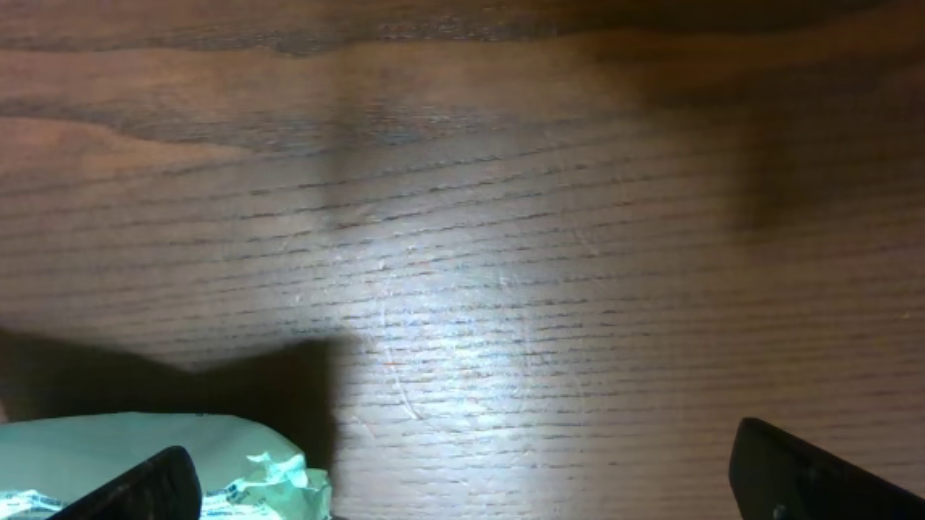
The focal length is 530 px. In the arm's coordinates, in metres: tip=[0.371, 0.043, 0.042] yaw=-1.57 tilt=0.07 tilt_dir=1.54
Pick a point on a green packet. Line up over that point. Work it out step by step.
Green packet: at (18, 469)
Where the gripper would land: (463, 337)
Offset right in the picture ≈ -0.114 m
Offset up in the picture ≈ -0.029 m
Picture right, in the arm's axes = (cos(yaw), sin(yaw)) = (cos(-1.57), sin(-1.57)) = (0.001, -1.000)
Picture up, in the arm's axes = (-sin(yaw), cos(yaw)) = (1.000, 0.001)
Move = offset right × picture right + offset up × picture up = -0.114 × (0.001, -1.000) + (-0.029) × (1.000, 0.001) = (-0.029, 0.114) m
Goal = tip + move = (0.371, 0.043) + (-0.029, 0.114) = (0.342, 0.157) m
Length of the move = √((-0.029)² + 0.114²) = 0.118 m
Lined up to begin with (within 0.02 m)? 0.118 ≥ 0.02, so no
